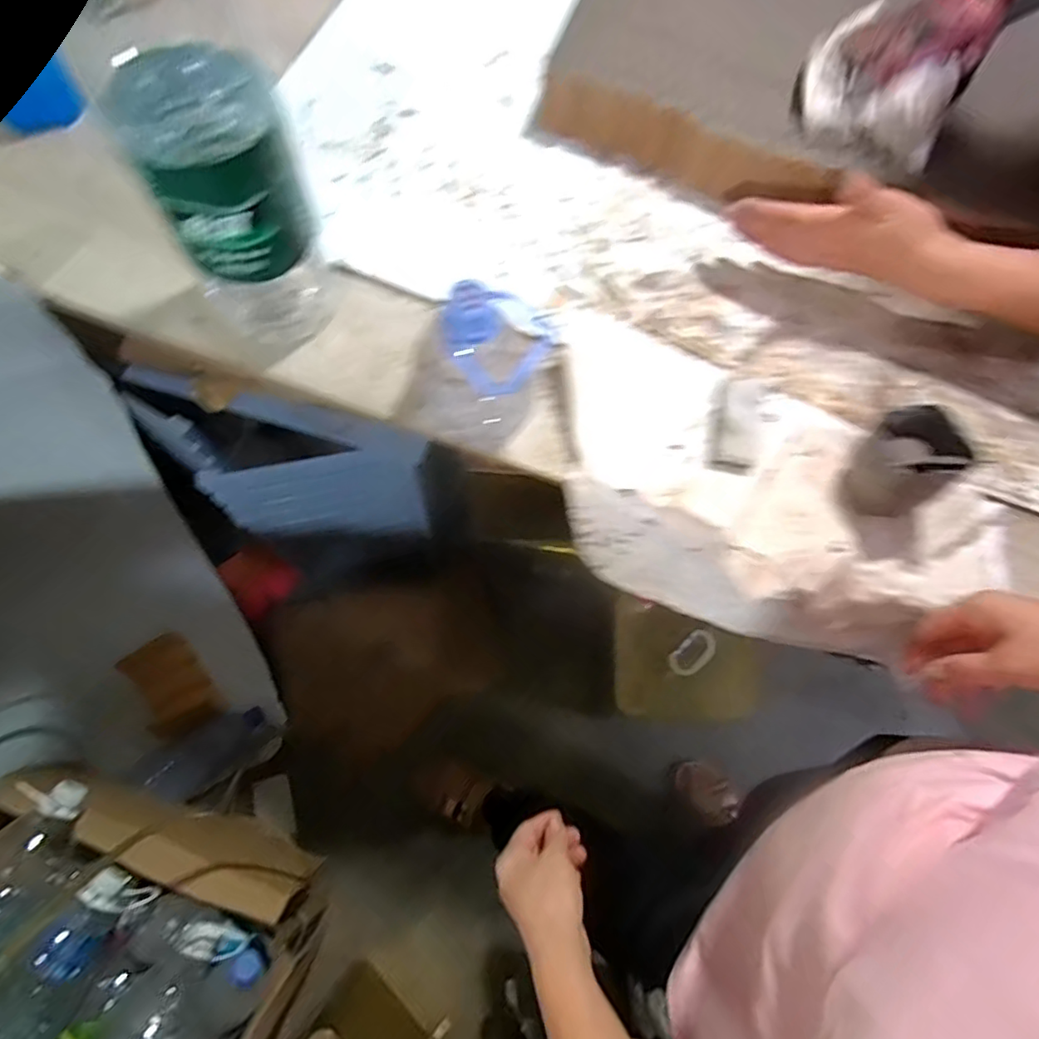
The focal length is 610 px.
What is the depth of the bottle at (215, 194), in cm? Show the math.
Endpoints: (147, 48), (318, 331)
Real size ≈ 23.7 cm
Size in the image = √((318 − 147)² + (331 − 48)²) = 331 px
Depth = focal length × real size / size in the image = 610 × 23.7 / 331 = 43.7 cm
